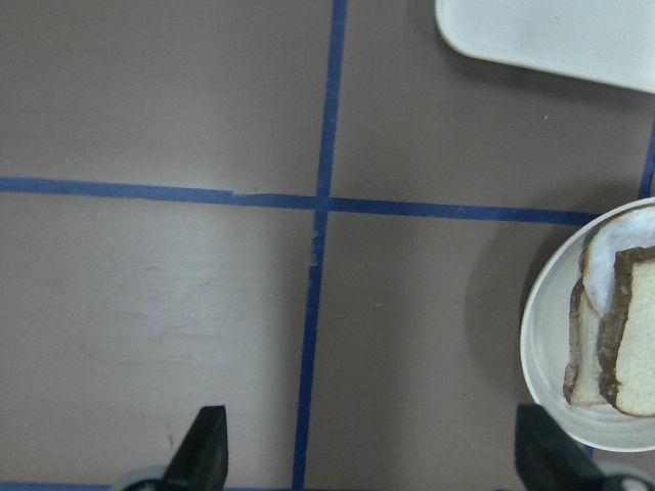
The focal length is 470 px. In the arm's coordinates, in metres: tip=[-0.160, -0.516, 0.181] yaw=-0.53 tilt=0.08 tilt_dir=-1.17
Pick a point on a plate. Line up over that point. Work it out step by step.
Plate: at (599, 427)
Where the gripper would land: (331, 282)
Gap right in the picture ≈ 0.208 m
Gap up in the picture ≈ -0.123 m
Picture right, in the arm's axes = (cos(yaw), sin(yaw)) = (cos(-0.53), sin(-0.53)) = (0.863, -0.506)
Picture up, in the arm's axes = (-sin(yaw), cos(yaw)) = (0.506, 0.863)
Move = gap right * picture right + gap up * picture up = 0.208 * (0.863, -0.506) + (-0.123) * (0.506, 0.863) = (0.117, -0.211) m
New position = tip + move = (-0.160, -0.516) + (0.117, -0.211) = (-0.043, -0.727) m
Length of the move = sqrt(0.117^2 + (-0.211)^2) = 0.241 m
Lined up before the move (within 0.02 m)? 0.241 >= 0.02, so no
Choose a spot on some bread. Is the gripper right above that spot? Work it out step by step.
Bread: at (626, 357)
Where the gripper would land: (331, 282)
Gap right in the picture ≈ 0.206 m
Gap up in the picture ≈ -0.054 m
Picture right, in the arm's axes = (cos(yaw), sin(yaw)) = (cos(-0.53), sin(-0.53)) = (0.863, -0.506)
Picture up, in the arm's axes = (-sin(yaw), cos(yaw)) = (0.506, 0.863)
Move = gap right * picture right + gap up * picture up = 0.206 * (0.863, -0.506) + (-0.054) * (0.506, 0.863) = (0.150, -0.151) m
New position = tip + move = (-0.160, -0.516) + (0.150, -0.151) = (-0.010, -0.667) m
Length of the move = sqrt(0.150^2 + (-0.151)^2) = 0.213 m
Lined up (within 0.02 m)? 0.213 >= 0.02, so no
